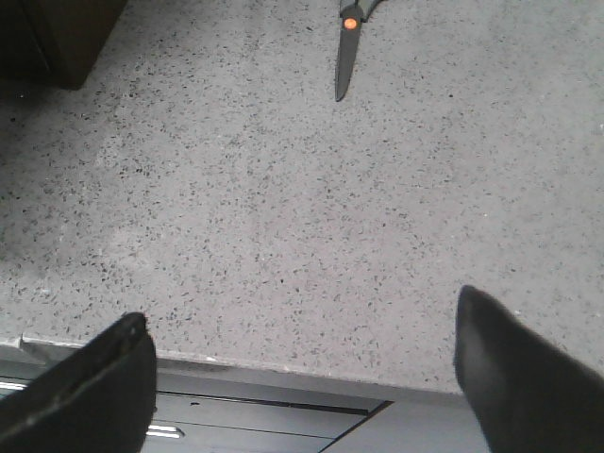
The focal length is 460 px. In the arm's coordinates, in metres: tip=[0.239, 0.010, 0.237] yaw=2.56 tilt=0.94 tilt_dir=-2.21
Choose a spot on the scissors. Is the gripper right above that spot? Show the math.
Scissors: at (349, 41)
Spot straight below the gripper: (293, 429)
Error right in the picture ≈ 0.047 m
Error up in the picture ≈ 0.282 m
Picture right, in the arm's axes = (cos(yaw), sin(yaw)) = (cos(2.56), sin(2.56)) = (-0.836, 0.549)
Picture up, in the arm's axes = (-sin(yaw), cos(yaw)) = (-0.549, -0.836)
Move = error right · picture right + error up · picture up = 0.047 · (-0.836, 0.549) + 0.282 · (-0.549, -0.836) = (-0.194, -0.210) m
Target = tip + move = (0.239, 0.010) + (-0.194, -0.210) = (0.045, -0.200) m
Distance to move = √((-0.194)² + (-0.210)²) = 0.286 m
Lined up (within 0.02 m)? 0.286 ≥ 0.02, so no
